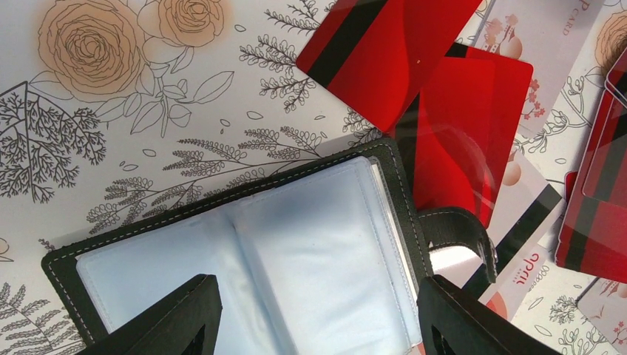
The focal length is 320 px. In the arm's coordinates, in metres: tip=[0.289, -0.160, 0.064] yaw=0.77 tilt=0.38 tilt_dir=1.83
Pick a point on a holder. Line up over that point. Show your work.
Holder: pixel (296, 251)
Going straight down, the gripper lands at: (301, 245)
Error right in the image ≈ -0.002 m
Error up in the image ≈ -0.004 m
Image right, in the arm's axes = (cos(yaw), sin(yaw)) = (cos(0.77), sin(0.77)) = (0.718, 0.696)
Image up, in the arm's axes = (-sin(yaw), cos(yaw)) = (-0.696, 0.718)
Move = error right × image right + error up × image up = -0.002 × (0.718, 0.696) + (-0.004) × (-0.696, 0.718) = (0.001, -0.004) m
Target = tip + move = (0.289, -0.160) + (0.001, -0.004) = (0.290, -0.164) m
Length of the move = √(0.001² + (-0.004)²) = 0.004 m
Lined up before the move (within 0.02 m)? 0.004 < 0.02, so yes
